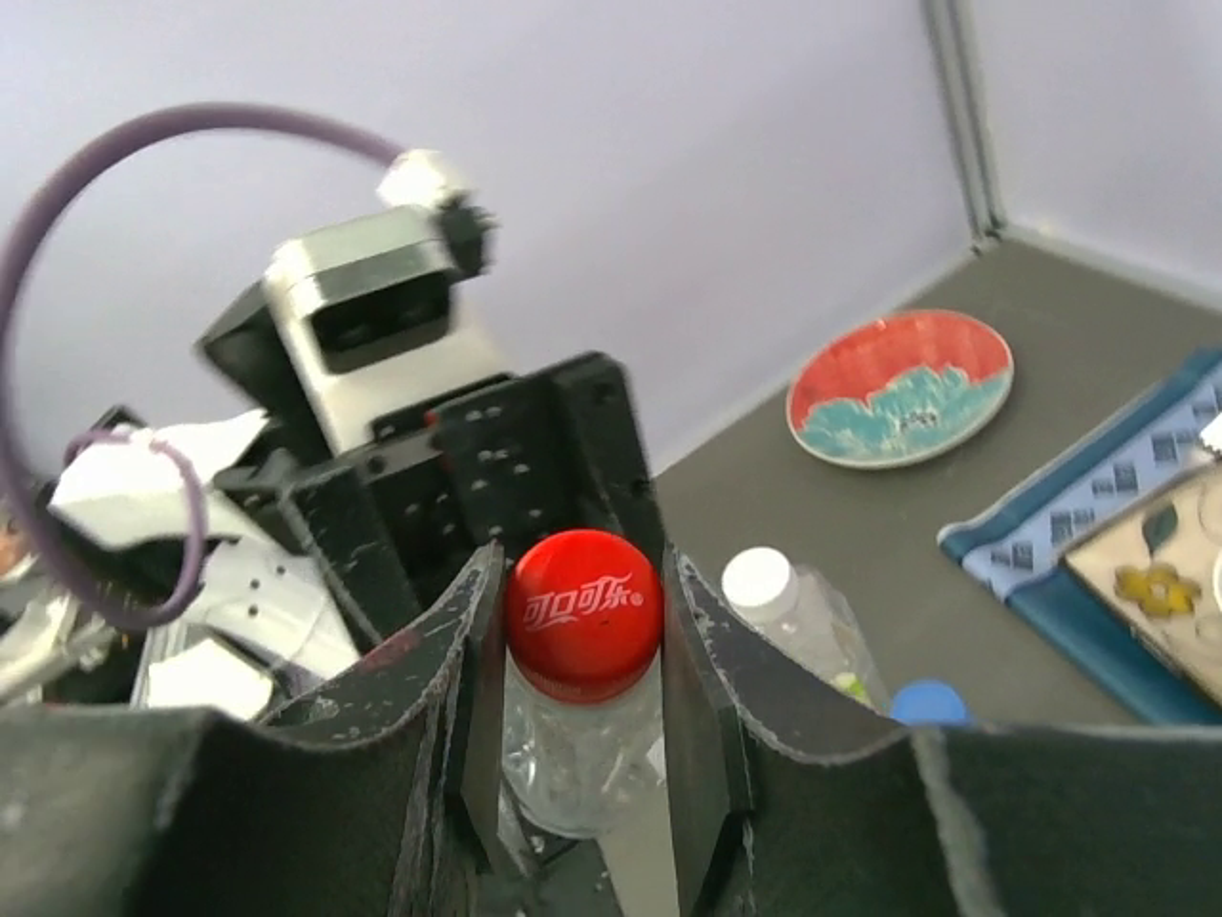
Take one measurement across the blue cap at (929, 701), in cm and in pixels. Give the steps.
Actual span ≈ 3.0 cm
Edge pixels: (892, 703), (962, 701)
Span in the image = √((962 - 892)² + (703 - 701)²) = 70 px
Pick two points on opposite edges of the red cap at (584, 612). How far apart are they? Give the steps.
Actual span ≈ 2.9 cm
Edge pixels: (584, 530), (584, 702)
Span in the image = 702 - 530 = 172 px
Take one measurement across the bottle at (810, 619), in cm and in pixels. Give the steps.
Actual span ≈ 11.1 cm
Edge pixels: (731, 559), (878, 672)
Span in the image = √((878 - 731)² + (672 - 559)²) = 185 px
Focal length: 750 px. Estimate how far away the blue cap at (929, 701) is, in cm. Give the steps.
Distance = focal length × actual span / span in the image = 750 × 3.0 / 70 = 32.1 cm
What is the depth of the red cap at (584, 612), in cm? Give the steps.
Distance = focal length × actual span / span in the image = 750 × 2.9 / 172 = 12.6 cm
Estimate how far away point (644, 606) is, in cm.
12.9
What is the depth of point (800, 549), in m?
0.699
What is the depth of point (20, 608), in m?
0.731
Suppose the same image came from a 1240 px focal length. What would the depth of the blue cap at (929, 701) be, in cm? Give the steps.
Distance = focal length × actual span / span in the image = 1240 × 3.0 / 70 = 53.1 cm
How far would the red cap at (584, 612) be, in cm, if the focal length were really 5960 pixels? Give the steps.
Distance = focal length × actual span / span in the image = 5960 × 2.9 / 172 = 100.5 cm
